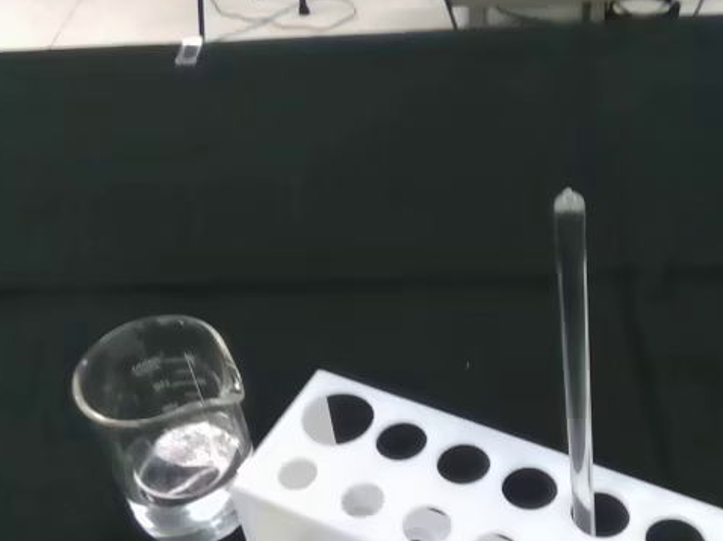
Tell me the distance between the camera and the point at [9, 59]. 871 millimetres
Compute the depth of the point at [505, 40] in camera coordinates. 815 millimetres
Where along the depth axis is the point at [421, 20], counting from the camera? 2383 millimetres
